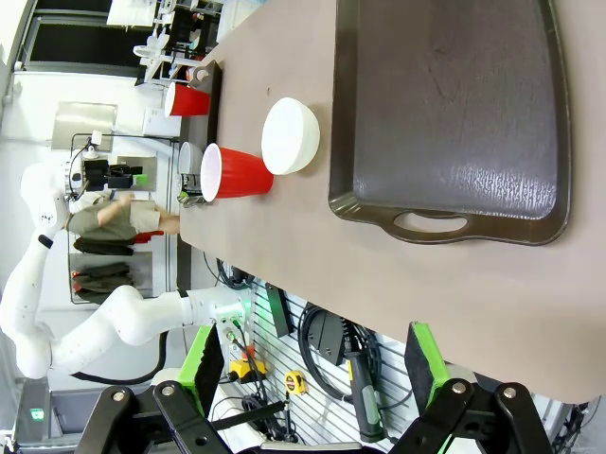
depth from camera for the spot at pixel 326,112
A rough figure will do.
Approximately 18 inches
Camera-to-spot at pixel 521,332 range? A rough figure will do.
Approximately 10 inches
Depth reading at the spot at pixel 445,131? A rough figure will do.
Approximately 12 inches
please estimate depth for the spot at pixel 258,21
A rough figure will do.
Approximately 26 inches
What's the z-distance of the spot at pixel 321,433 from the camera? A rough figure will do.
Approximately 29 inches
